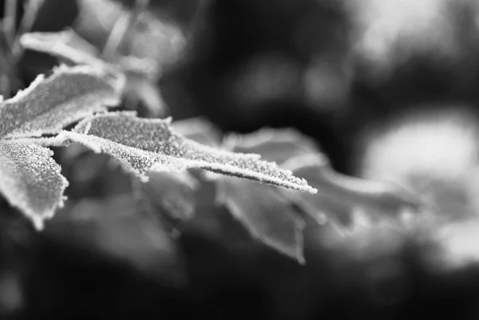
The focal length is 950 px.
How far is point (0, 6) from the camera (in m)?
0.298
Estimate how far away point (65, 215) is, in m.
0.289
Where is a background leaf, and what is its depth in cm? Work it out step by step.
Location: (65, 48)
Opposite edges: (22, 34), (114, 67)
Apparent size = sqrt((114 - 22)^2 + (67 - 34)^2) = 98 px
True size ≈ 2.5 cm
Distance from the camera = focal length * true size / apparent size = 950 * 2.5 / 98 = 24.2 cm
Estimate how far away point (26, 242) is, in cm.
28.8
